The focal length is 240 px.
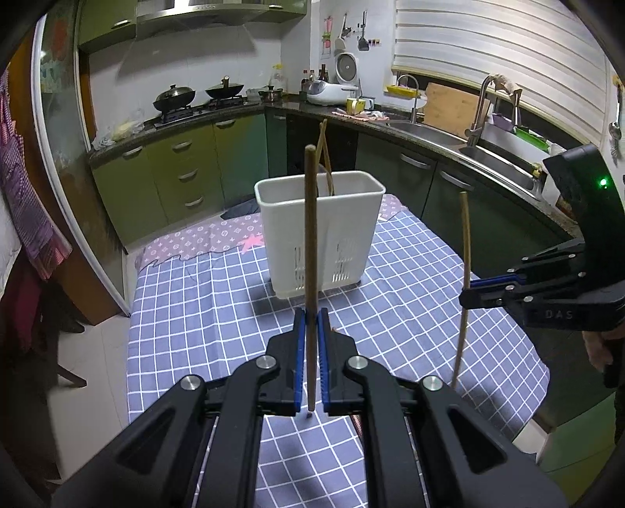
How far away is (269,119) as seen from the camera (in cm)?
150.9

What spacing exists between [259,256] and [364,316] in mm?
203

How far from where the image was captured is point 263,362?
0.08m

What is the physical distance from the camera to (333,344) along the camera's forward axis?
3.67 inches

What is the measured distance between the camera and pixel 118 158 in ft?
3.42

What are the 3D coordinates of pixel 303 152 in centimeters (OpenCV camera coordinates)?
(-3.8, -63.9, 138.4)

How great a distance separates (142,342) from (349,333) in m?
0.30

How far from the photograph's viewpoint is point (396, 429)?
4.9 centimetres

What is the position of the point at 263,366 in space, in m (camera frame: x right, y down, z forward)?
(-0.016, 0.038, 0.077)

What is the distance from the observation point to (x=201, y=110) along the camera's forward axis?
139.8 cm

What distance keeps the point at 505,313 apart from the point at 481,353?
0.11 m

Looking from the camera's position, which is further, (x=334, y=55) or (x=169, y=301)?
(x=334, y=55)

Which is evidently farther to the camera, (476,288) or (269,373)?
(476,288)

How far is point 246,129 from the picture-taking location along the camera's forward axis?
4.961 ft

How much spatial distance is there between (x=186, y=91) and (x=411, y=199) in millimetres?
1603

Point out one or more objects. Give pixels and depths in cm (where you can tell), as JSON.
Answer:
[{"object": "sink", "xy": [488, 156], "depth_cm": 81.0}, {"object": "white utensil holder", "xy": [335, 235], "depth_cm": 28.5}, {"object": "dark brown chopstick", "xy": [310, 249]}]

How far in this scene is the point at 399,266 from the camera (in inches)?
15.73

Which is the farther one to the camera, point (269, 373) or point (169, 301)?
point (169, 301)
